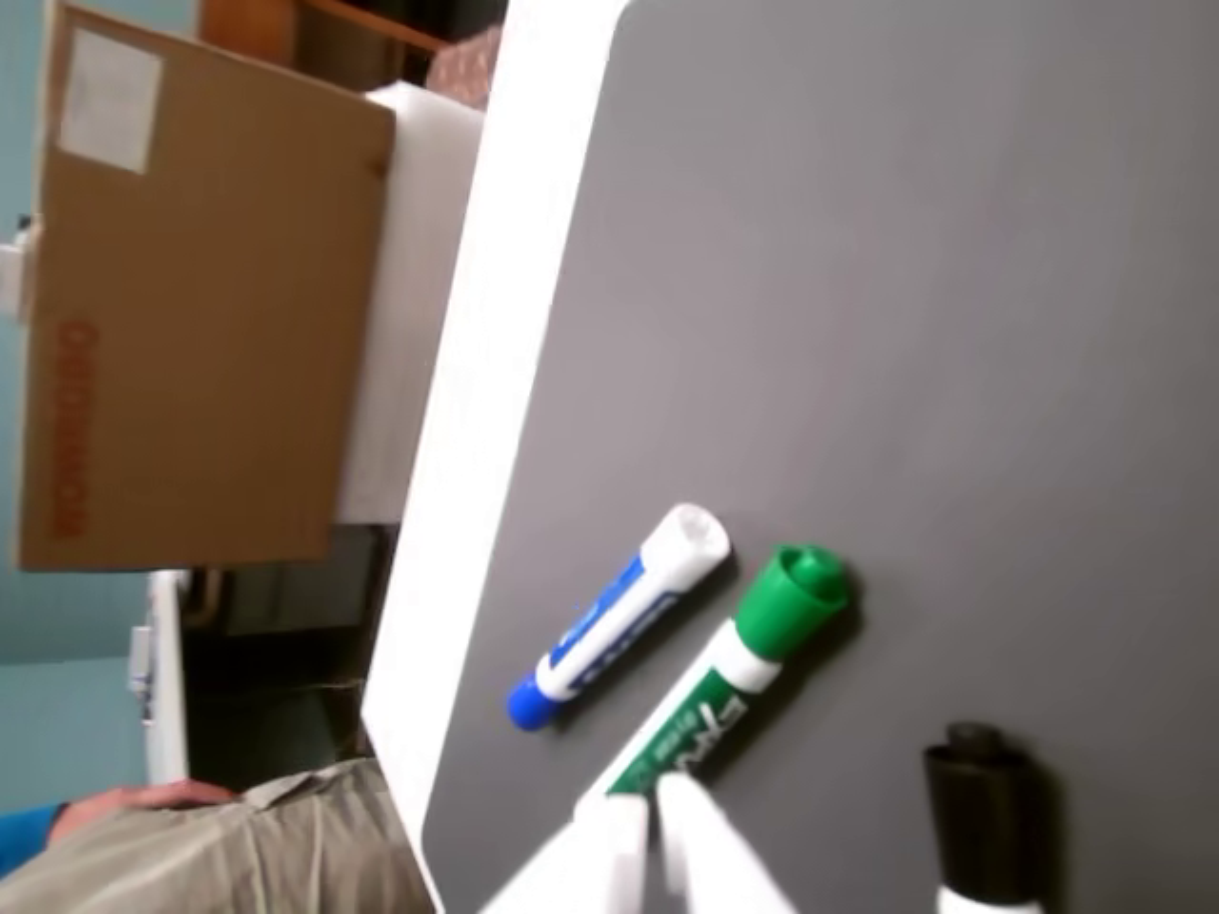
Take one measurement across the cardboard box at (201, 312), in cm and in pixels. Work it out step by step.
Actual size ≈ 42.1 cm
Endpoints: (181, 563), (223, 53)
Size in pixels = √((223 − 181)² + (563 − 53)²) = 512 px
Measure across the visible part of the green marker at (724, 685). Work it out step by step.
Actual size ≈ 1.7 cm
Endpoints: (694, 662), (749, 705)
Size in pixels = √((749 − 694)² + (705 − 662)²) = 70 px
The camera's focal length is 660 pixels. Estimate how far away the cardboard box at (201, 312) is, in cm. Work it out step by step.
Depth = focal length × actual size ÷ size in pixels = 660 × 42.1 ÷ 512 = 54.3 cm
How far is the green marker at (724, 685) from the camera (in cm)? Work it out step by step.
Depth = focal length × actual size ÷ size in pixels = 660 × 1.7 ÷ 70 = 16.0 cm
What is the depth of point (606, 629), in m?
0.205
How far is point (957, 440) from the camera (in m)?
0.135
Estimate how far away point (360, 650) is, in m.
2.561
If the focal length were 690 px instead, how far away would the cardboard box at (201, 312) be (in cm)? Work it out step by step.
Depth = focal length × actual size ÷ size in pixels = 690 × 42.1 ÷ 512 = 56.7 cm
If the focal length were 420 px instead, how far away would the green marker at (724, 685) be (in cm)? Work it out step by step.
Depth = focal length × actual size ÷ size in pixels = 420 × 1.7 ÷ 70 = 10.2 cm
